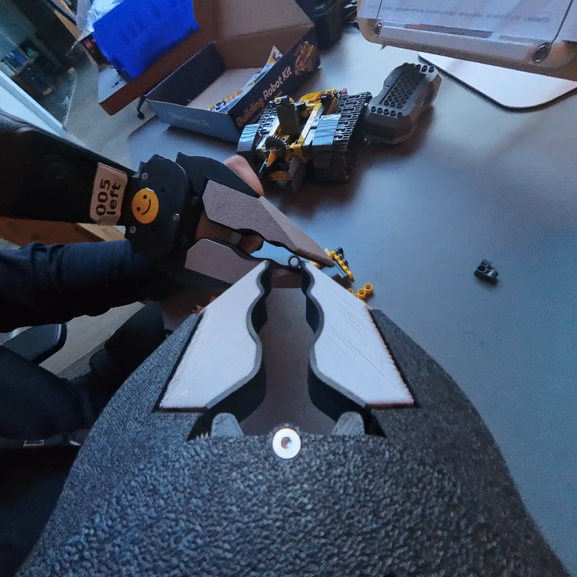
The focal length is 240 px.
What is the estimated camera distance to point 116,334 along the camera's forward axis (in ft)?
1.469

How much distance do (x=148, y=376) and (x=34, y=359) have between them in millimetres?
540

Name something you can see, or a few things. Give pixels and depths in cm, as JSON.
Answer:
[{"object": "open kit box", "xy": [218, 93], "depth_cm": 56.6}]

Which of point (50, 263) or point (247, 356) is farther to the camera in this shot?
point (50, 263)

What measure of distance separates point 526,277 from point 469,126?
19.7 centimetres

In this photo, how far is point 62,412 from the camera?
0.280 meters

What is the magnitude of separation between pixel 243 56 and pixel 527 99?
57.2 cm

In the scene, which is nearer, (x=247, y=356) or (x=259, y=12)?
(x=247, y=356)

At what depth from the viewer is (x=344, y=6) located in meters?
0.471

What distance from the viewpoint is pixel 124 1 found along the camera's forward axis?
0.511 metres

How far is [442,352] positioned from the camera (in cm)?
19.2

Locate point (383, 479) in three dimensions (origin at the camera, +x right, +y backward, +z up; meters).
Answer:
(0.018, -0.046, -0.037)

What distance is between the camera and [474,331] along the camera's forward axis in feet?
0.626

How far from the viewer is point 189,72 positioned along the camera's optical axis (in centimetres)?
57.1

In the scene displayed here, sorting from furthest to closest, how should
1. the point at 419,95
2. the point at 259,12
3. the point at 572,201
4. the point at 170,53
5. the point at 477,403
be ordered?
the point at 170,53 → the point at 259,12 → the point at 419,95 → the point at 572,201 → the point at 477,403

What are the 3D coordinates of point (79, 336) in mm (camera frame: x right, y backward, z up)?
(-1256, -1455, -286)

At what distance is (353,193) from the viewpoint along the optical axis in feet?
0.972

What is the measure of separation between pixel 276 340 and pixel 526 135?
0.331 metres
